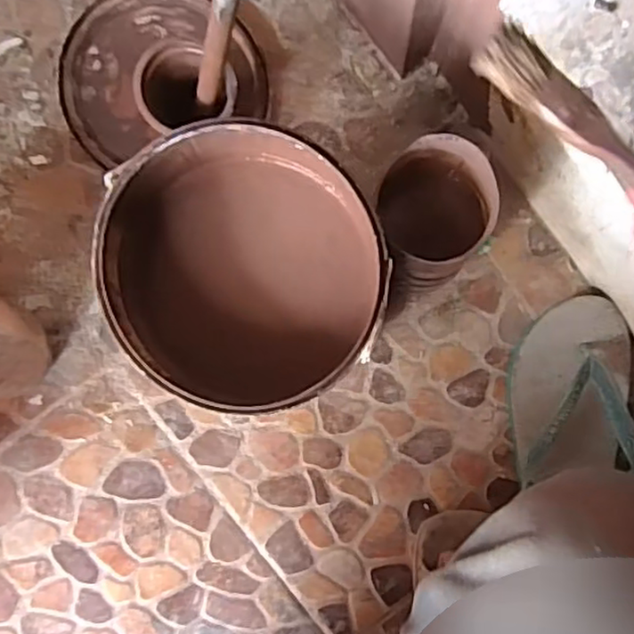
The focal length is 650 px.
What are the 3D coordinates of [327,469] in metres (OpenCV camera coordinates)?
(0.010, 0.145, 0.599)

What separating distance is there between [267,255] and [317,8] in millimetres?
279

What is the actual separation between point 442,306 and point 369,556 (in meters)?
0.245

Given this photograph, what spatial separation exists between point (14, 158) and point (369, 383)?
1.221ft

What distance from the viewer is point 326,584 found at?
1.932 feet

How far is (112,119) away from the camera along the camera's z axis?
0.645m

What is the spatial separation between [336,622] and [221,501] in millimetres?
159

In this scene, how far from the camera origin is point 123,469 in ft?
2.000

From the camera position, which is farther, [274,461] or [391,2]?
[274,461]

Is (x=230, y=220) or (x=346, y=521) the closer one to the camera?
(x=230, y=220)

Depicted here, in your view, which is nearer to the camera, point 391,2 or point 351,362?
point 351,362

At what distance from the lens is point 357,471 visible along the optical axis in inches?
23.48

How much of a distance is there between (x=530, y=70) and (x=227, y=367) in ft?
0.953

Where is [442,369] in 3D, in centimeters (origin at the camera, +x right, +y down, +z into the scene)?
(11.9, 5.2, 60.0)

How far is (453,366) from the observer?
1.966 ft

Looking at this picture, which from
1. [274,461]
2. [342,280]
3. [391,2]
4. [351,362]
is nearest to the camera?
[351,362]

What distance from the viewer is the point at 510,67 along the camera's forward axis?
30.5 cm

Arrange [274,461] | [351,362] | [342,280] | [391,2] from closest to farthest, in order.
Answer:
[351,362]
[342,280]
[391,2]
[274,461]

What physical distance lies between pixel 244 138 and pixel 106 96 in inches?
9.76

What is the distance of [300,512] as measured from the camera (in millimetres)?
596

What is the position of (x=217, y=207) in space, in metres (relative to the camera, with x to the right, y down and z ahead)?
(-0.067, -0.073, 0.494)

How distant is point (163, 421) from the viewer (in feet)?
2.010

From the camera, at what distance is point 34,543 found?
61.0cm
